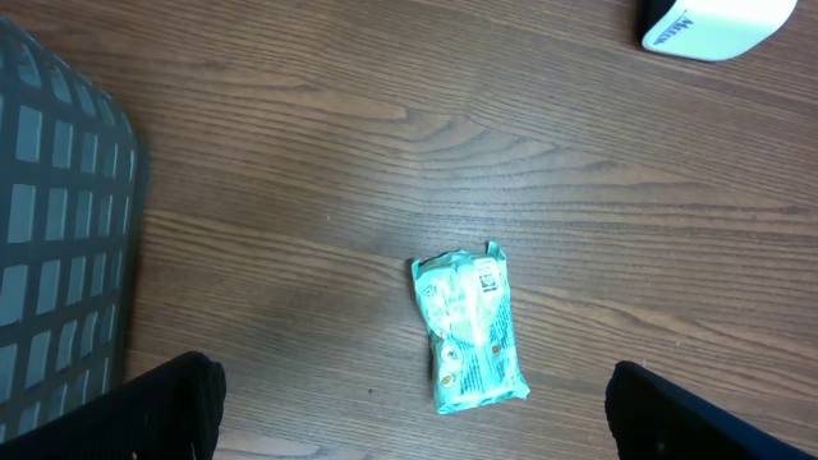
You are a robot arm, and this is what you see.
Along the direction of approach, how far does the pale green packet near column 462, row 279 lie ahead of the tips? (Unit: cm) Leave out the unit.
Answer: 20.0
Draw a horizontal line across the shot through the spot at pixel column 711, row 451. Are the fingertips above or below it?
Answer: above
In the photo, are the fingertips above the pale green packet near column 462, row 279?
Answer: no
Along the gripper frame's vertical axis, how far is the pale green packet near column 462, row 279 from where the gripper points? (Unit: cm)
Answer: down by 10.1
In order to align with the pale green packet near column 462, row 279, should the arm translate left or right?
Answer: right
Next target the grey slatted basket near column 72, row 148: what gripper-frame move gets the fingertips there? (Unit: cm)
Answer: left by 17.5, up by 1.7 and forward by 13.9
